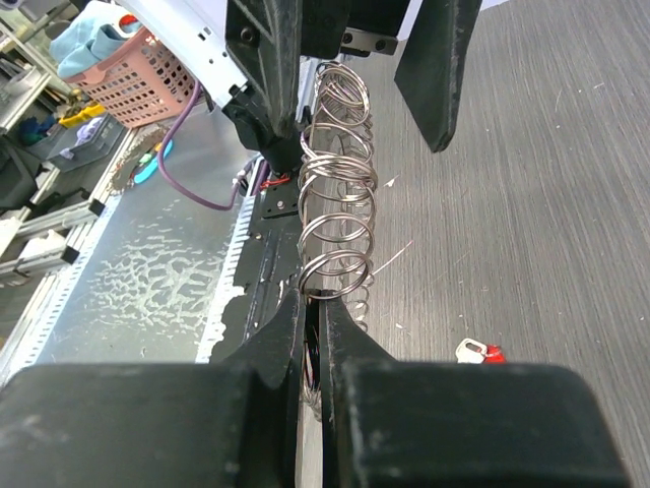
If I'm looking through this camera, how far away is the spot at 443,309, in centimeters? 37.2cm or so.
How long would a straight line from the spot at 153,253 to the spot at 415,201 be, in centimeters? 42.0cm
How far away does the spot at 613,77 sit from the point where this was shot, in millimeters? Looks like 430mm.
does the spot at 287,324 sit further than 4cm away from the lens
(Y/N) Y.
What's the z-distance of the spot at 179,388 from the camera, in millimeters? Estimated at 33mm.
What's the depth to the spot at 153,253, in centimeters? Depth: 63.6cm.
